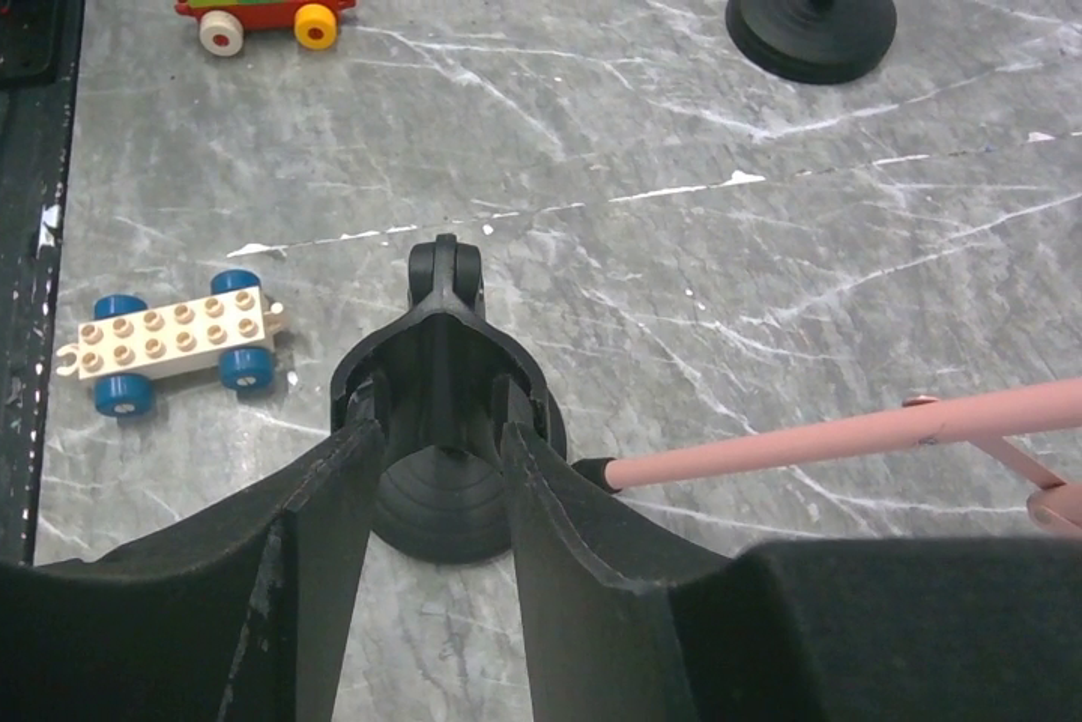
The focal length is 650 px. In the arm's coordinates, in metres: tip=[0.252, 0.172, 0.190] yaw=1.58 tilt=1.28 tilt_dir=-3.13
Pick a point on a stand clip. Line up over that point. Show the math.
Stand clip: at (441, 352)
Where the gripper would land: (451, 543)
Gap right in the picture ≈ 0.001 m
Gap up in the picture ≈ 0.023 m
Picture right, in the arm's axes = (cos(yaw), sin(yaw)) = (cos(1.58), sin(1.58)) = (-0.009, 1.000)
Picture up, in the arm's axes = (-sin(yaw), cos(yaw)) = (-1.000, -0.009)
Move = gap right * picture right + gap up * picture up = 0.001 * (-0.009, 1.000) + 0.023 * (-1.000, -0.009) = (-0.023, 0.001) m
New position = tip + move = (0.252, 0.172) + (-0.023, 0.001) = (0.229, 0.173) m
Length of the move = sqrt((-0.023)^2 + 0.001^2) = 0.023 m
Lined up before moving (within 0.02 m)? 0.023 >= 0.02, so no
